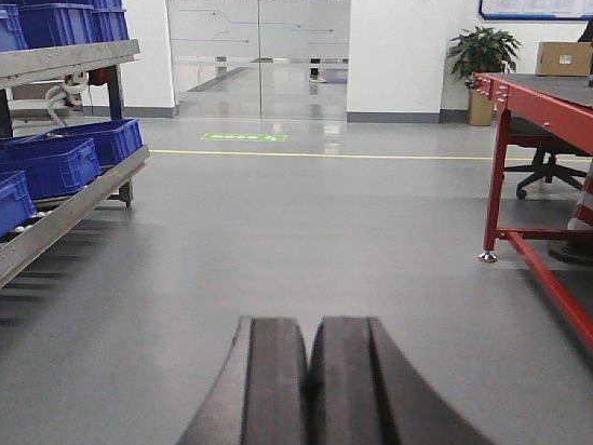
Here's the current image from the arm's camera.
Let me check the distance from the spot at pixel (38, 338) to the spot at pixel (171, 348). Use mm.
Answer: about 464 millimetres
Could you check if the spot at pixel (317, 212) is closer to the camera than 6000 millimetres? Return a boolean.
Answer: true
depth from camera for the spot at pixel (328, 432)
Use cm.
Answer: about 8.7 centimetres
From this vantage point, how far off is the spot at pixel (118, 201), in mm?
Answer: about 3181 millimetres
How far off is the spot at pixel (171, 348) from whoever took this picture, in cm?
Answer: about 176.6 centimetres
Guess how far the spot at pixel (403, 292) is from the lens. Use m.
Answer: about 2.113 metres
